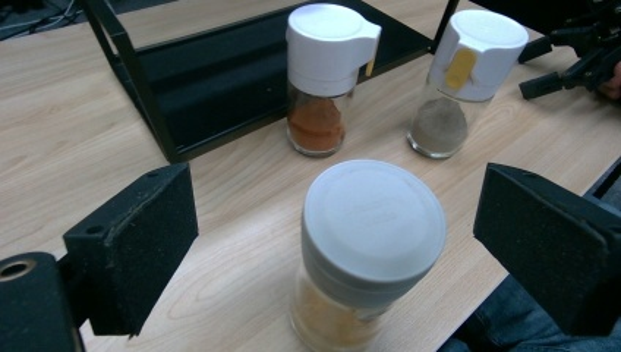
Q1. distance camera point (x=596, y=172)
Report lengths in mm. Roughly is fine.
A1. ~335 millimetres

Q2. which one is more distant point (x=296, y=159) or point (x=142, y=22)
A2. point (x=142, y=22)

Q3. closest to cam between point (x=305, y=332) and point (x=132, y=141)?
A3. point (x=305, y=332)

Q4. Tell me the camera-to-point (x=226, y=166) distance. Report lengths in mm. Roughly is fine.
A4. ~312 millimetres

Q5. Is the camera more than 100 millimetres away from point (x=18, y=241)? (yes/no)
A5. yes

